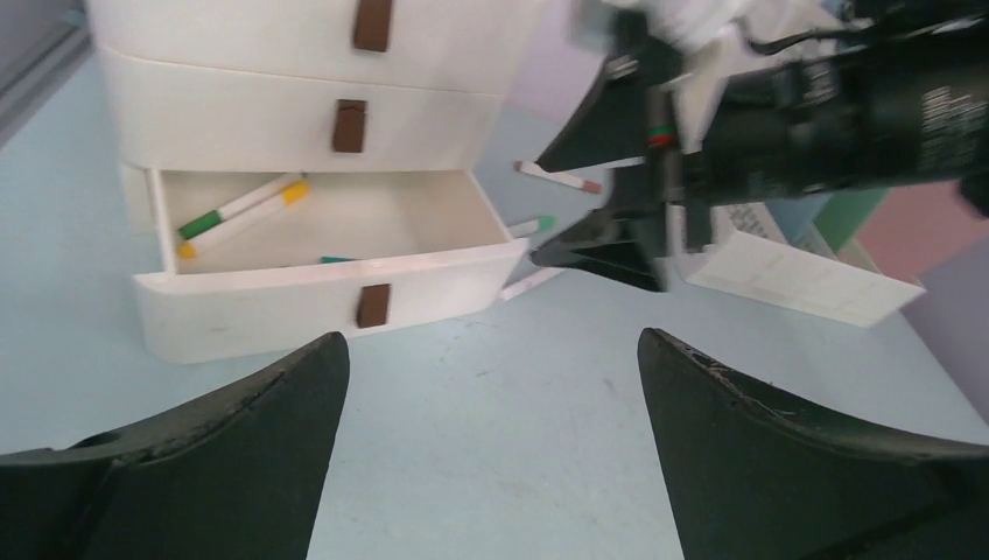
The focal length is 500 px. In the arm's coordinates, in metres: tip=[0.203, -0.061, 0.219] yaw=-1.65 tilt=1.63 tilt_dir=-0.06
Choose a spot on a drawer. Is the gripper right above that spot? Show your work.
Drawer: at (458, 40)
Spot straight below the gripper: (358, 543)
Offset right in the image: about -0.017 m, ignoring height (the point only appears right of the landing spot because of the viewpoint)
Offset up in the image: about 0.261 m
Image right, in the arm's axes = (cos(yaw), sin(yaw)) = (cos(-1.65), sin(-1.65)) = (-0.079, -0.997)
Image up, in the arm's axes = (-sin(yaw), cos(yaw)) = (0.997, -0.079)
Move = offset right * image right + offset up * image up = -0.017 * (-0.079, -0.997) + 0.261 * (0.997, -0.079) = (0.262, -0.004) m
Goal = tip + move = (0.203, -0.061) + (0.262, -0.004) = (0.465, -0.065) m
Distance to move = sqrt(0.262^2 + (-0.004)^2) = 0.262 m
Lined up (within 0.02 m)? 0.262 >= 0.02, so no
